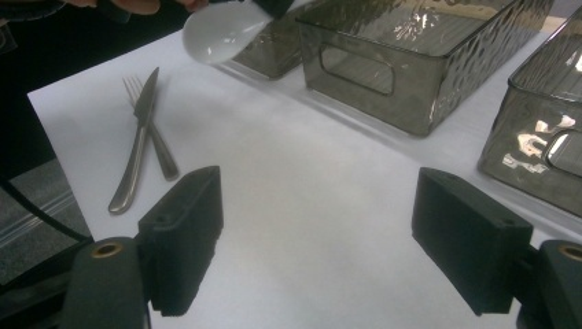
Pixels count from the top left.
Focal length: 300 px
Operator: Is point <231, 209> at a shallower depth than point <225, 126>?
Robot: yes
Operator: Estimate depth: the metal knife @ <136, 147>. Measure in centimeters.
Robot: around 30.6 cm
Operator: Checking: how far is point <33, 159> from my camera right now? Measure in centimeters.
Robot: around 119.0 cm
